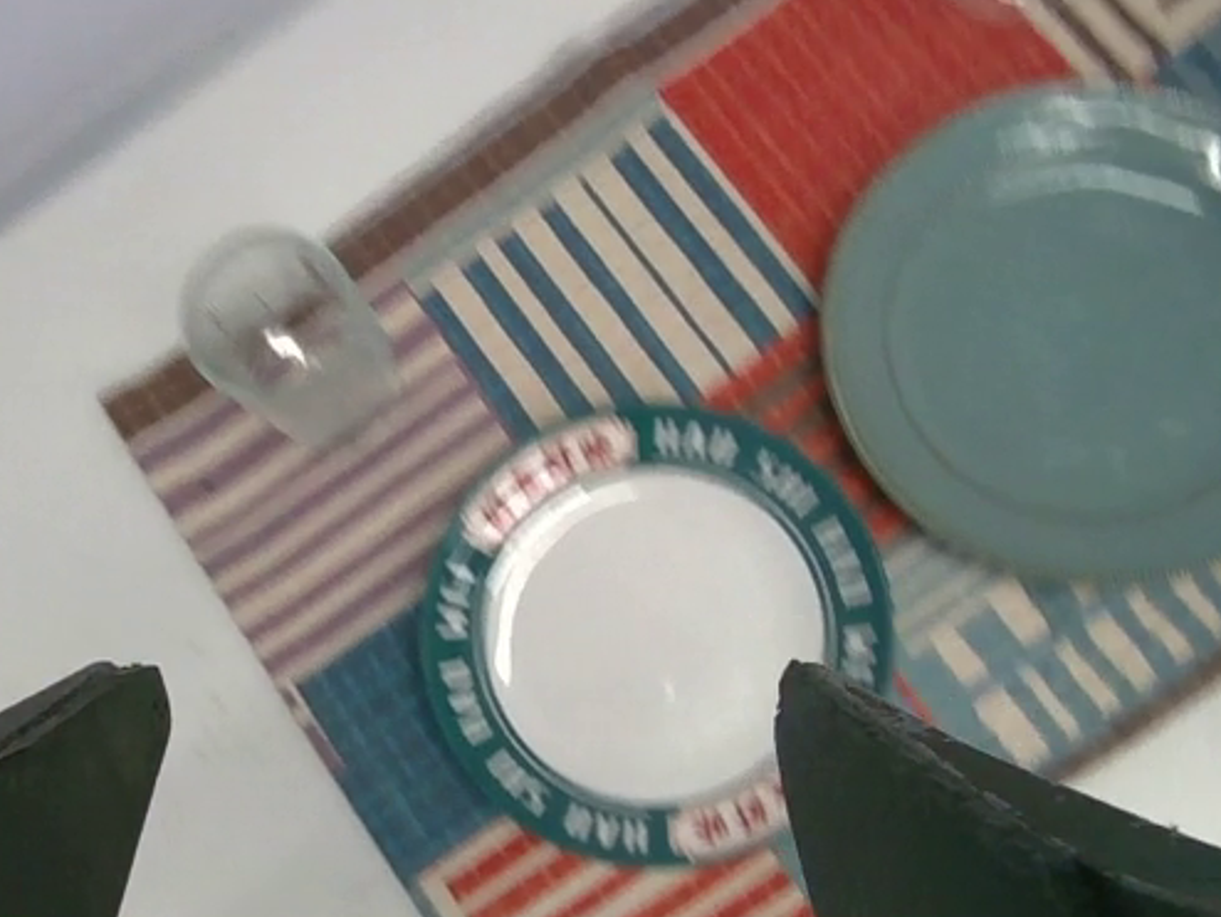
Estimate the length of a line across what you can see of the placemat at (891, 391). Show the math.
Actual size: about 38.9 cm
Opposite edges: (646, 23), (1123, 738)
Size in the image = sqrt((1123 - 646)^2 + (738 - 23)^2) = 860 px
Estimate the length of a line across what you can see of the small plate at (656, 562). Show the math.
Actual size: about 20.0 cm
Opposite edges: (511, 817), (786, 442)
Size in the image = sqrt((786 - 511)^2 + (817 - 442)^2) = 465 px
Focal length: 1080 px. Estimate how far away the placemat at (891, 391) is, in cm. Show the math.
Distance = focal length * actual size / size in the image = 1080 * 38.9 / 860 = 48.9 cm
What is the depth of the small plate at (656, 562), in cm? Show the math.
Distance = focal length * actual size / size in the image = 1080 * 20.0 / 465 = 46.5 cm
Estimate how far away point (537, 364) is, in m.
0.504
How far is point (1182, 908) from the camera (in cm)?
6.5
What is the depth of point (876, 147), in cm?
49.3
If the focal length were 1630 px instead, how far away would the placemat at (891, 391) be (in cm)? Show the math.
Distance = focal length * actual size / size in the image = 1630 * 38.9 / 860 = 73.7 cm
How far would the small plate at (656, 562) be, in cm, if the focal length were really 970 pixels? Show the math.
Distance = focal length * actual size / size in the image = 970 * 20.0 / 465 = 41.7 cm
